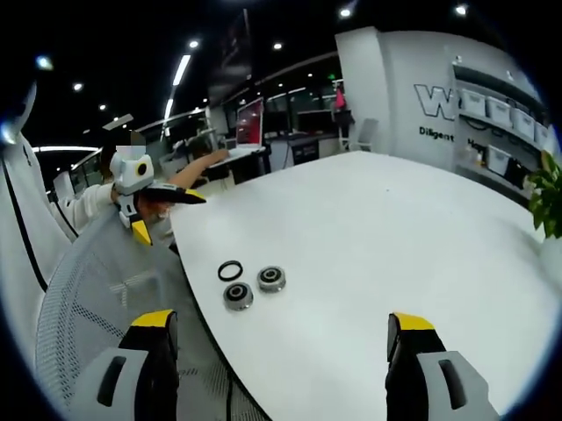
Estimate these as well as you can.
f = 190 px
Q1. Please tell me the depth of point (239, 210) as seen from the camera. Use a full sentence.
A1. From the viewpoint of this photo, point (239, 210) is 51.1 centimeters away.

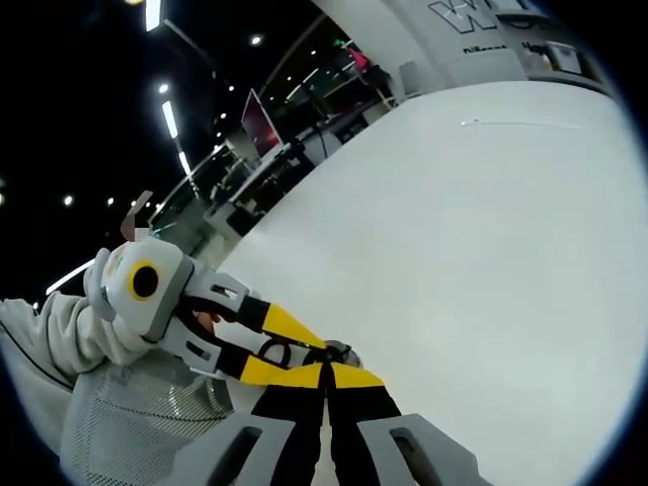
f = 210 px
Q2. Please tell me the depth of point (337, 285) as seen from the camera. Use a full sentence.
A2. From the viewpoint of this photo, point (337, 285) is 21.3 centimeters away.

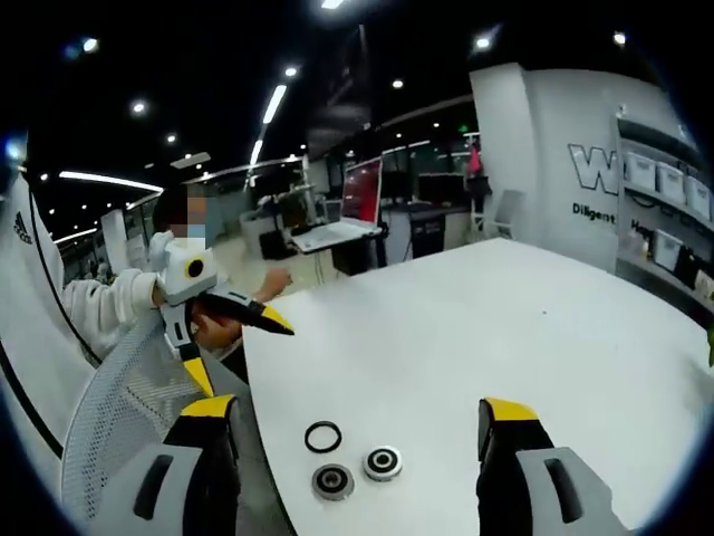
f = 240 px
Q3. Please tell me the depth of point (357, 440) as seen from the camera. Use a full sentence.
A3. From the viewpoint of this photo, point (357, 440) is 23.5 centimeters away.

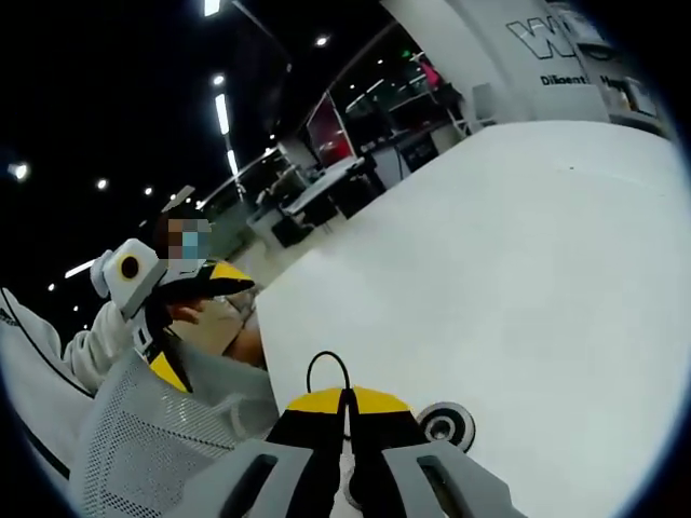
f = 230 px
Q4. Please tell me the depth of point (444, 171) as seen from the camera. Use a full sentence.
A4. From the viewpoint of this photo, point (444, 171) is 53.3 centimeters away.

